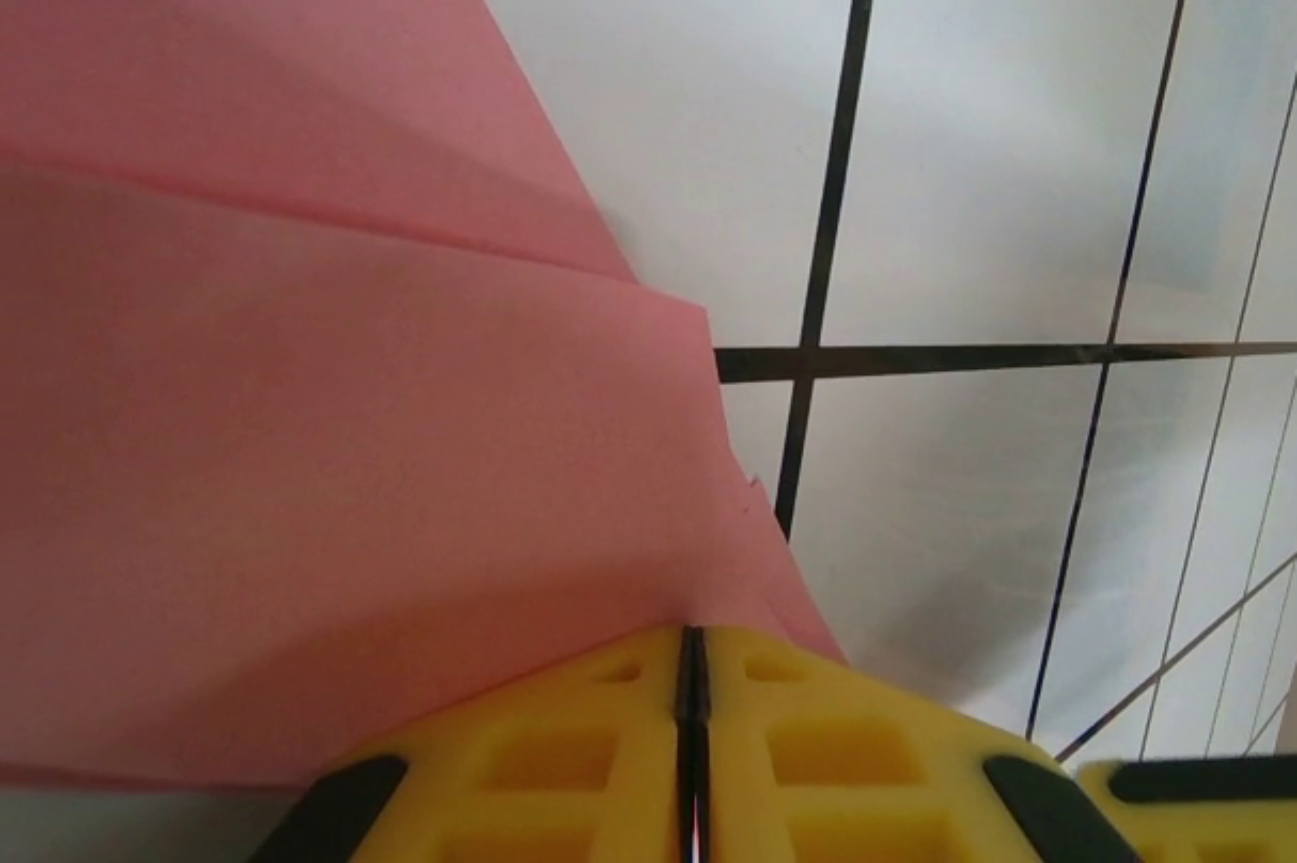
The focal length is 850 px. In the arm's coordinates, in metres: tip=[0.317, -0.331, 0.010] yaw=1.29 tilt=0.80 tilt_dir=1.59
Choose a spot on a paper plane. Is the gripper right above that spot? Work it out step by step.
Paper plane: pixel (323, 481)
Where the gripper would land: (676, 653)
Error right in the image ≈ -0.037 m
Error up in the image ≈ 0.031 m
Image right, in the arm's axes = (cos(yaw), sin(yaw)) = (cos(1.29), sin(1.29)) = (0.277, 0.961)
Image up, in the arm's axes = (-sin(yaw), cos(yaw)) = (-0.961, 0.277)
Move = error right · image right + error up · image up = -0.037 · (0.277, 0.961) + 0.031 · (-0.961, 0.277) = (-0.040, -0.027) m
Target = tip + move = (0.317, -0.331) + (-0.040, -0.027) = (0.277, -0.358) m
Distance to move = √((-0.040)² + (-0.027)²) = 0.048 m
Lined up (within 0.02 m)? 0.048 ≥ 0.02, so no
